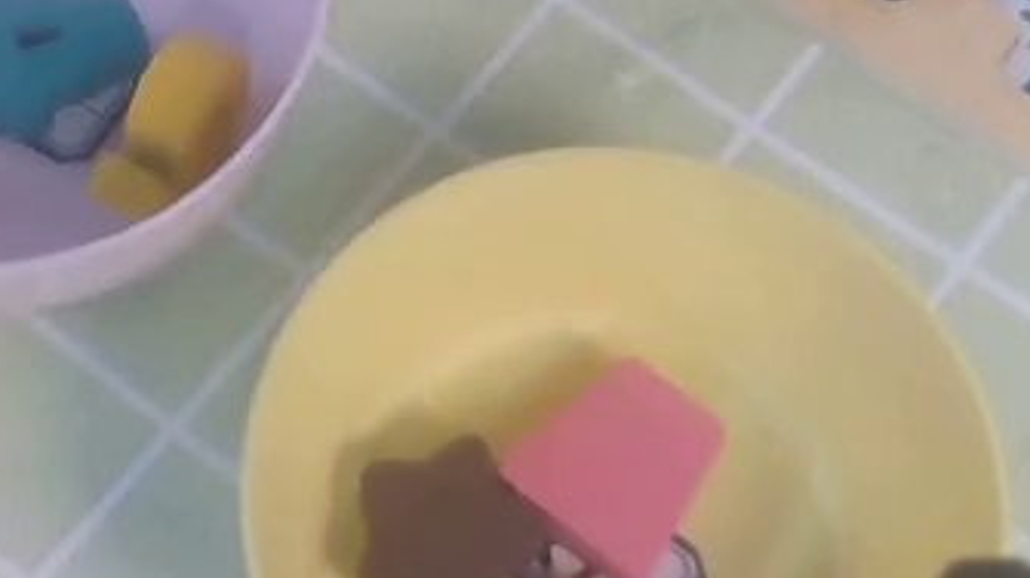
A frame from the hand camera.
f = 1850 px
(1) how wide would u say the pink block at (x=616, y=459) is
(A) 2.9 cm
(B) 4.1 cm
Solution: (A) 2.9 cm
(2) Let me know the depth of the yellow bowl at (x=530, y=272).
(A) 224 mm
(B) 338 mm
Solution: (B) 338 mm
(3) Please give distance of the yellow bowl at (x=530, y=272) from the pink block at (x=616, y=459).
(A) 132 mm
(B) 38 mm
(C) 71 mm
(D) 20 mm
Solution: (B) 38 mm
